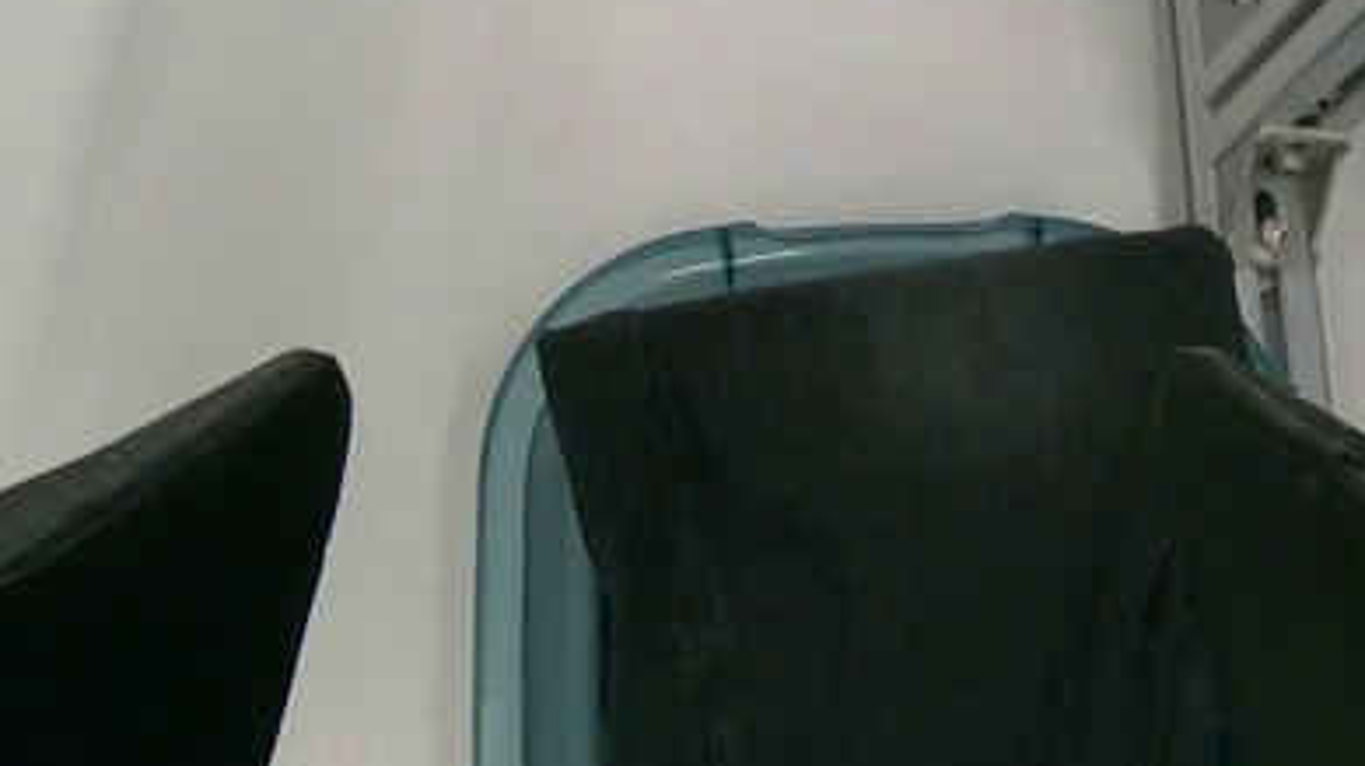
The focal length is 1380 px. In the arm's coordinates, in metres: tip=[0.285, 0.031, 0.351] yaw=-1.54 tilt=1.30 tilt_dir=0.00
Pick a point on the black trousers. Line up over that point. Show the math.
Black trousers: pixel (911, 732)
Where the gripper would land: (653, 615)
Offset right in the image ≈ 0.073 m
Offset up in the image ≈ -0.024 m
Image right, in the arm's axes = (cos(yaw), sin(yaw)) = (cos(-1.54), sin(-1.54)) = (0.031, -1.000)
Image up, in the arm's axes = (-sin(yaw), cos(yaw)) = (1.000, 0.031)
Move = offset right × image right + offset up × image up = 0.073 × (0.031, -1.000) + (-0.024) × (1.000, 0.031) = (-0.022, -0.074) m
Goal = tip + move = (0.285, 0.031) + (-0.022, -0.074) = (0.263, -0.043) m
Length of the move = √((-0.022)² + (-0.074)²) = 0.077 m
Lined up to begin with (within 0.02 m)? 0.077 ≥ 0.02, so no
